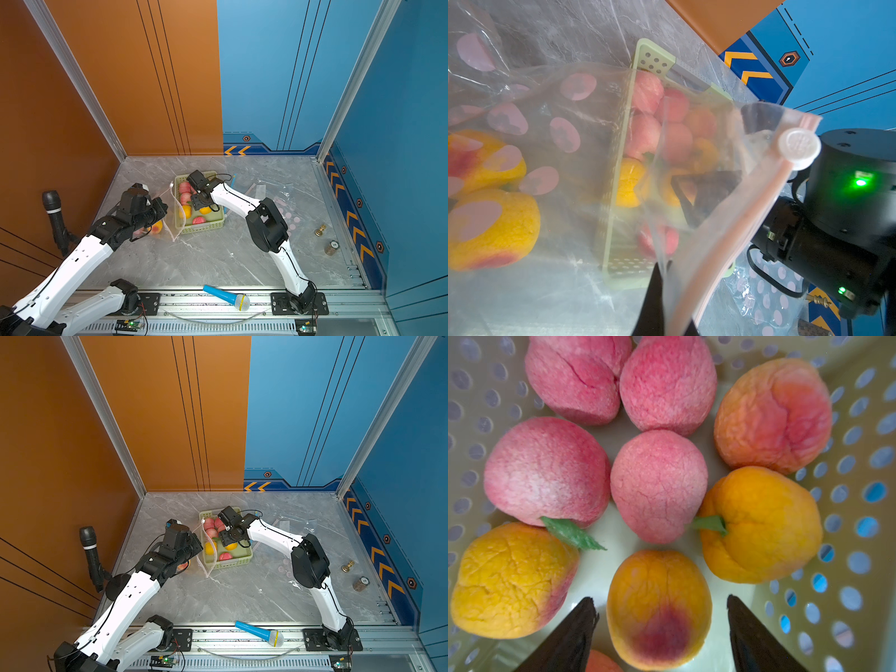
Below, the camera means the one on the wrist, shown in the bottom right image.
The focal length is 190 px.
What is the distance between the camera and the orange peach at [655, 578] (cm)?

approximately 10.2 cm

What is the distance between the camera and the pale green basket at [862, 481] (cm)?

approximately 9.2 cm

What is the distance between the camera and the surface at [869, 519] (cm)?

approximately 8.6 cm

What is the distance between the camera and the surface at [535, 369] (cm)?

approximately 9.8 cm

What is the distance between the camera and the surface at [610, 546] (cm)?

approximately 14.9 cm

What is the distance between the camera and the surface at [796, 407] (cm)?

approximately 9.2 cm

